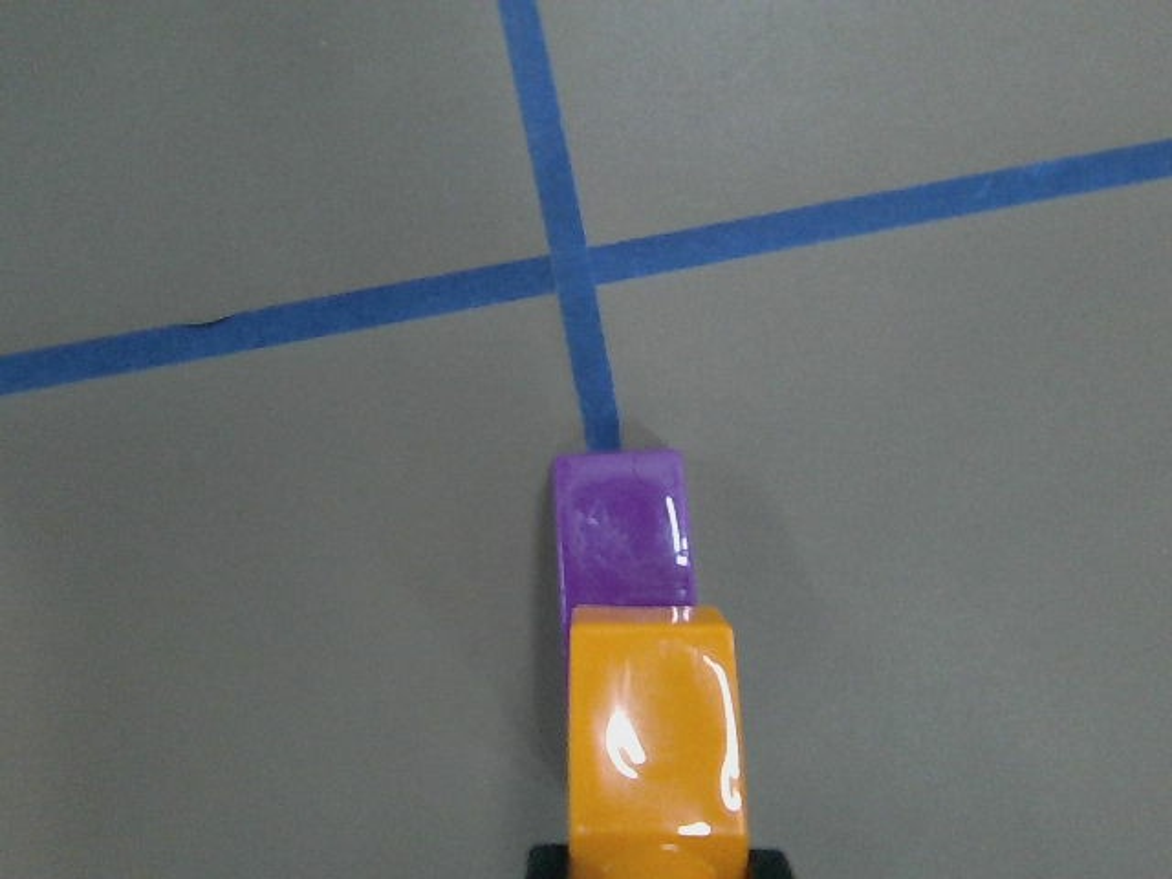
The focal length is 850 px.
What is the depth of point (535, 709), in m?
0.224
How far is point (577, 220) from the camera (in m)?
0.221
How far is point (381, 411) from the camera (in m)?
0.221
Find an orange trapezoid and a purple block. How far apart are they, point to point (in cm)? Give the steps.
Orange trapezoid: at (656, 733), depth ≈ 15.7 cm
Purple block: at (623, 528), depth ≈ 20.0 cm
Gap in the image plane ≈ 3.4 cm
Depth gap = 20.0 - 15.7 = 4.3 cm
Straight-line distance = sqrt(gap in the image plane^2 + depth gap^2) = sqrt(3.4^2 + 4.3^2) = 5.5 cm
